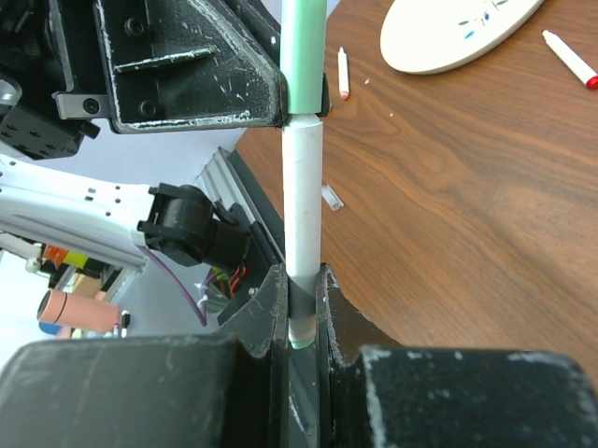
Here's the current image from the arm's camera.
From the lens, pixel (312, 161) is about 109 millimeters away.
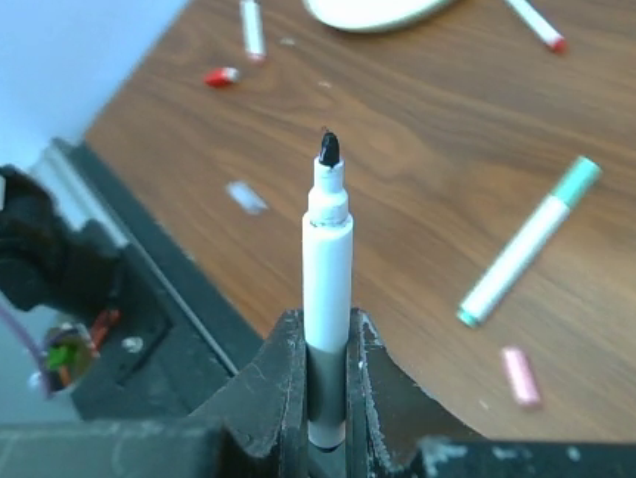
From the lens, pixel (533, 177) is about 367 millimeters away.
